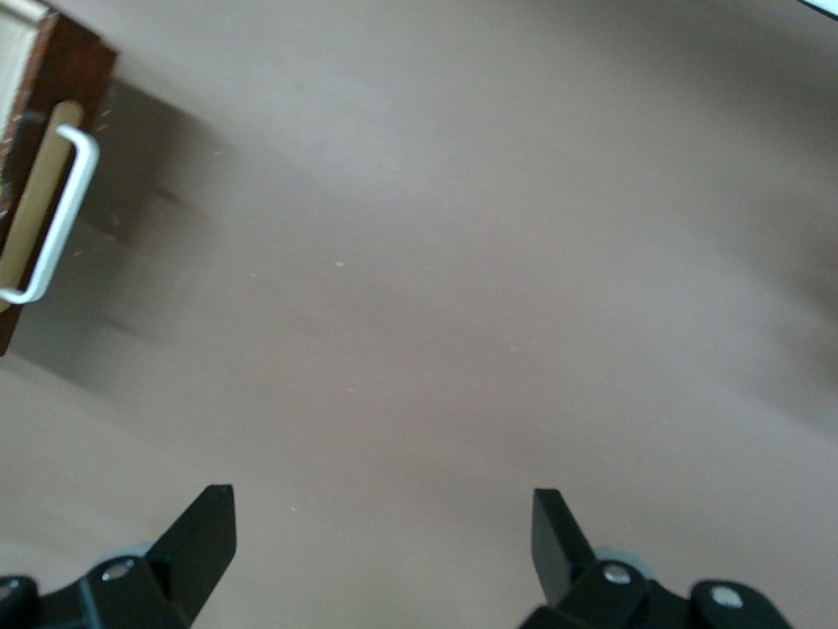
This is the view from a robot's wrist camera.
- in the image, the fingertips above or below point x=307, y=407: Below
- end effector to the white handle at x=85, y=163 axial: 0.282 m
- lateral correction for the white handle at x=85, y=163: Left
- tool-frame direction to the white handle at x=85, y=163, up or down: Up
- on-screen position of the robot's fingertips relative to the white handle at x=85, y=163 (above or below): Below
